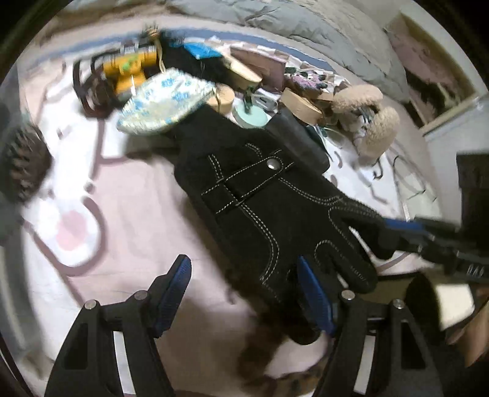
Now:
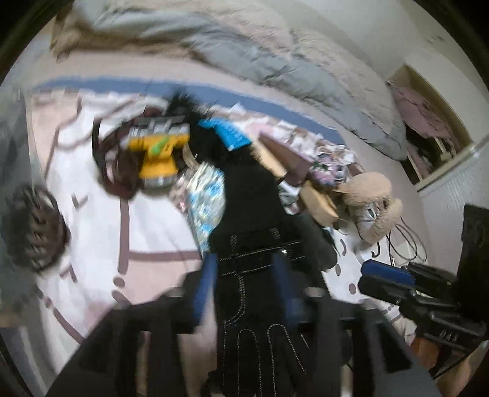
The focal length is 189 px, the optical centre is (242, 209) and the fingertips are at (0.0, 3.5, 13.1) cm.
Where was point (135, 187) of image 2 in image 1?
[111, 106]
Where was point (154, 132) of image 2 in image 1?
[124, 54]
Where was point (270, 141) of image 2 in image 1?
[241, 52]
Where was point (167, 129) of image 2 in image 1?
[136, 50]
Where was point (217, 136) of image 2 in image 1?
[185, 50]
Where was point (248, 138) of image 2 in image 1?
[218, 53]
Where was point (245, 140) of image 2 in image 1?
[214, 53]
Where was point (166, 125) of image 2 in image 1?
[134, 47]
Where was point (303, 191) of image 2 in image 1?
[282, 97]
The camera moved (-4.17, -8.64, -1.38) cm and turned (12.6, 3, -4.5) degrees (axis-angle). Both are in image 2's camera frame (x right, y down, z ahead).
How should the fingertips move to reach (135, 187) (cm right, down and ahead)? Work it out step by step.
Match in image 1: (111, 106)
Lens distortion: too large to triangulate
Estimated depth: about 21.7 cm
Right of the camera: about -14.0 cm
Down from the camera: about -2.8 cm
Offset = (right, down, depth) - fingertips = (-14.0, -2.8, 21.7) - (0.0, 3.5, 13.1) = (-14.0, -6.3, 8.6) cm
Would the fingertips close on that exact spot? no
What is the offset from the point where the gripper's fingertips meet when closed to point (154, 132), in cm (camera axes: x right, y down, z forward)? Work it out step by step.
Match in image 1: (124, 54)
Lens distortion: too large to triangulate
Estimated depth: about 18.9 cm
Right of the camera: about -10.3 cm
Down from the camera: about -9.0 cm
Offset = (right, down, depth) - fingertips = (-10.3, -9.0, 18.9) - (0.0, 3.5, 13.1) = (-10.3, -12.5, 5.8) cm
Would the fingertips close on that exact spot? no
